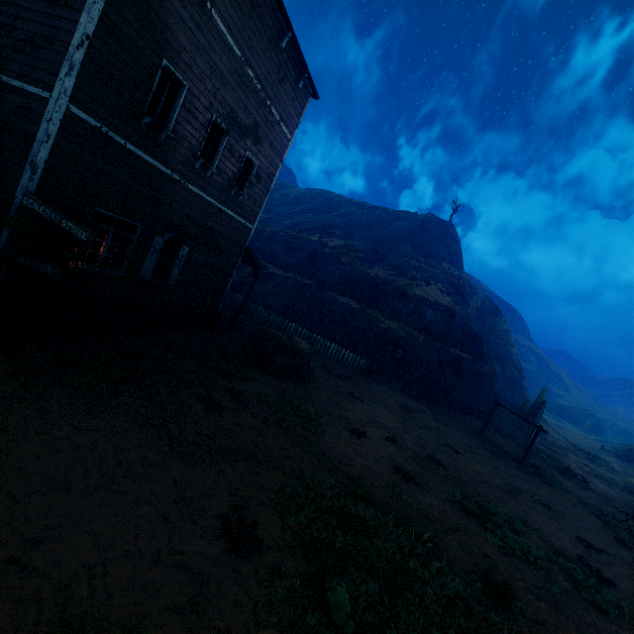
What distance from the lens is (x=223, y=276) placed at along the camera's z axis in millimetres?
13336

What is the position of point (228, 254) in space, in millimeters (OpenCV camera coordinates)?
(-3618, -2567, 12938)

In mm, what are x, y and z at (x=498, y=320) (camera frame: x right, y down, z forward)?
(23851, 455, 41594)

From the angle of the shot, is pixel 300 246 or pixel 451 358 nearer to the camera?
pixel 451 358

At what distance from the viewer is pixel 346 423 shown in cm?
1085

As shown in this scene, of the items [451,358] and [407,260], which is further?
[407,260]

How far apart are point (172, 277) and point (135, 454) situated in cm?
672

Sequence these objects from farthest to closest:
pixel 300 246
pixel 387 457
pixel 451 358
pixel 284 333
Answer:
pixel 300 246 → pixel 451 358 → pixel 284 333 → pixel 387 457

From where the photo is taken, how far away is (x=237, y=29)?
8.83 m

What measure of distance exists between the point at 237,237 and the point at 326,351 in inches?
388

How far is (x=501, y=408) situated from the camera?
1806cm

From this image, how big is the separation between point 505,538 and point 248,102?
1465 cm

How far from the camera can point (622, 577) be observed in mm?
9000

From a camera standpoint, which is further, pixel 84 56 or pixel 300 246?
pixel 300 246

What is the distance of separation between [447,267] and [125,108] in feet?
127

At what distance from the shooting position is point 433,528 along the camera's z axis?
7.19 meters

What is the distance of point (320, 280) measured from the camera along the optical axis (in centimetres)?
2934

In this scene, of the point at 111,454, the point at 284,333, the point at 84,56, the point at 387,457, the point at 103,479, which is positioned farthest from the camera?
the point at 284,333

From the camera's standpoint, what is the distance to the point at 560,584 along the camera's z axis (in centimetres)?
717

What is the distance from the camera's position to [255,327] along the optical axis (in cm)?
1925

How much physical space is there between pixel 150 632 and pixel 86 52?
925 centimetres

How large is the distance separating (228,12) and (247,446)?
11.0m

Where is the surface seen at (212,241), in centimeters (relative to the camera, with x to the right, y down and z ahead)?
(-387, -281, 1175)
